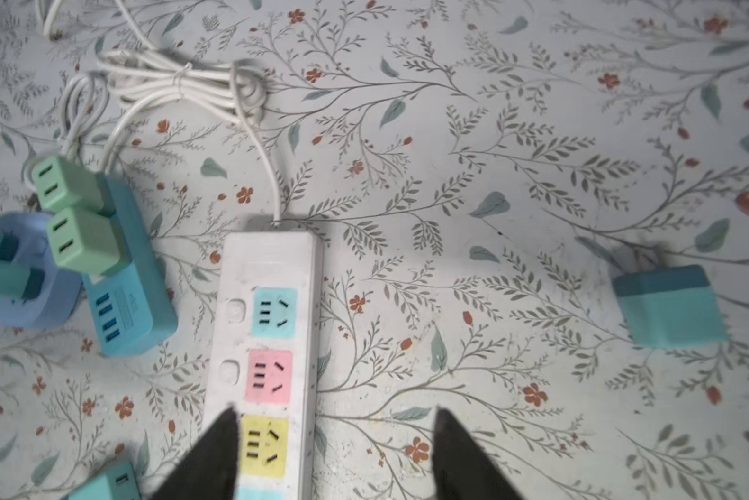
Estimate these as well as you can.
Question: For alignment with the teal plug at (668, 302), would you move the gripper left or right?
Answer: right

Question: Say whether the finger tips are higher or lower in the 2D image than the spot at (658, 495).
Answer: higher

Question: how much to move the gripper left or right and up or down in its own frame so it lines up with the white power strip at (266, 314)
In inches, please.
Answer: left 2.0, down 2.5

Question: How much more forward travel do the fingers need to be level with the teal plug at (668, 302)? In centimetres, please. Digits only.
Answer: 10.0

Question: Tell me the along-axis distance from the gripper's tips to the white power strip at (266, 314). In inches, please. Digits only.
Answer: 5.2

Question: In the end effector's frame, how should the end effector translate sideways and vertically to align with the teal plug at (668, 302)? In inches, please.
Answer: right 8.3, down 1.3

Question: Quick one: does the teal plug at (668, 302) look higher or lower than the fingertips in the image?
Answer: higher

